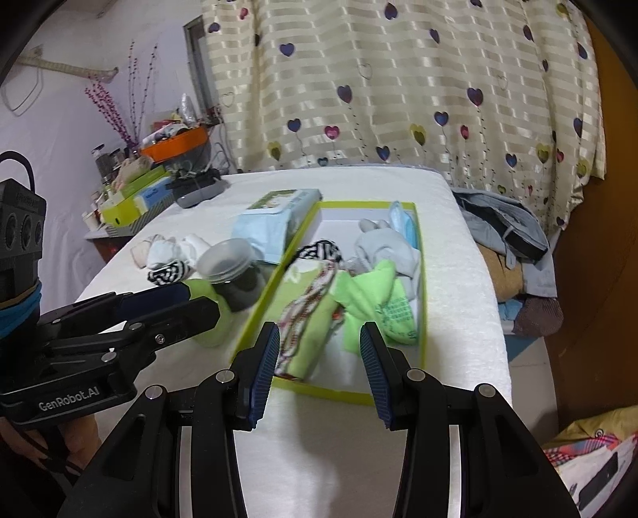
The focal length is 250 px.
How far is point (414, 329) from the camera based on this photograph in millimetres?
201

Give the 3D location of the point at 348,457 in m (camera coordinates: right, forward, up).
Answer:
(0.023, 0.139, -0.140)

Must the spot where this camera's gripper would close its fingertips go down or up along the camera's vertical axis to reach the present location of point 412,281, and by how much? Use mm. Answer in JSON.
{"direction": "up", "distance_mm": 22}

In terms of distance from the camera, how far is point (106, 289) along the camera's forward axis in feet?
1.189

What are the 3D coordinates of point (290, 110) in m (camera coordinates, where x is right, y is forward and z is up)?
(-0.087, 0.666, 0.498)

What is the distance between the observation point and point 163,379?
208 millimetres

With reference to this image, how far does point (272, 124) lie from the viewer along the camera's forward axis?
2.300 ft

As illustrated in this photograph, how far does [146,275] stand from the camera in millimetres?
374

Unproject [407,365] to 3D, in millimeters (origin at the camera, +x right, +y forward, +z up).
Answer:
(35, 84, -37)

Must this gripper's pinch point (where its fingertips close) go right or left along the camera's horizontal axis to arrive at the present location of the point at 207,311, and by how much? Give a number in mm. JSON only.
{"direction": "left", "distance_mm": 61}

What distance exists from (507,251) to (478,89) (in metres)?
0.516

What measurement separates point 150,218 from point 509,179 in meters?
1.184

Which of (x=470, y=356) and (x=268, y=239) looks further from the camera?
(x=268, y=239)

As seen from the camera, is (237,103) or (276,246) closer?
(276,246)

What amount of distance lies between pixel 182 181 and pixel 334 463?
0.691m

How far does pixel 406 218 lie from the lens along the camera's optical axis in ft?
0.988

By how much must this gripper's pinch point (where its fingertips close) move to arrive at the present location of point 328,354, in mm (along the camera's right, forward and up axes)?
(9, 83, -42)

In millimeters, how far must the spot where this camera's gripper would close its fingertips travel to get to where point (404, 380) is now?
62

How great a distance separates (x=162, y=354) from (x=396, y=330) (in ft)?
0.847

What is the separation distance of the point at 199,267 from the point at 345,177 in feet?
1.316

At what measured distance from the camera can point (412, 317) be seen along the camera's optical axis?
7.98 inches

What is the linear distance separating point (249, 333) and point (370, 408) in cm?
12.5

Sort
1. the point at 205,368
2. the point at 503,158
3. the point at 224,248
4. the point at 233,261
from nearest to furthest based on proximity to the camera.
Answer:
the point at 205,368 < the point at 233,261 < the point at 224,248 < the point at 503,158

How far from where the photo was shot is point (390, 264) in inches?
8.24

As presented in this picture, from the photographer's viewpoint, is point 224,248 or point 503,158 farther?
point 503,158

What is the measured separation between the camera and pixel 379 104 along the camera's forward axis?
0.593 meters

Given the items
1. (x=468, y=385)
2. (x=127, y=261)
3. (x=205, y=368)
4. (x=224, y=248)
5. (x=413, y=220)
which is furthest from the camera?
(x=127, y=261)
